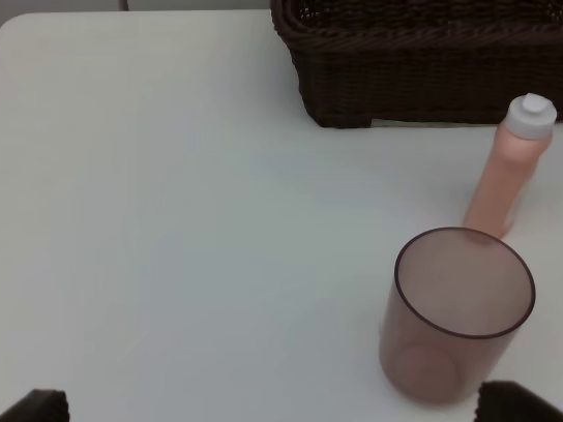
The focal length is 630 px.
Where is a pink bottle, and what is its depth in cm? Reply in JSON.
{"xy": [510, 171], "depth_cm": 40.9}
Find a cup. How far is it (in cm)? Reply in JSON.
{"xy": [457, 310], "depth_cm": 38.7}
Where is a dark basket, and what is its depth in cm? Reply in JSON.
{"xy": [437, 61], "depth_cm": 48.1}
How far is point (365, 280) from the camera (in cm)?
44.4
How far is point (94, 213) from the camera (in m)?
0.495
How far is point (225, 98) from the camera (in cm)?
58.3
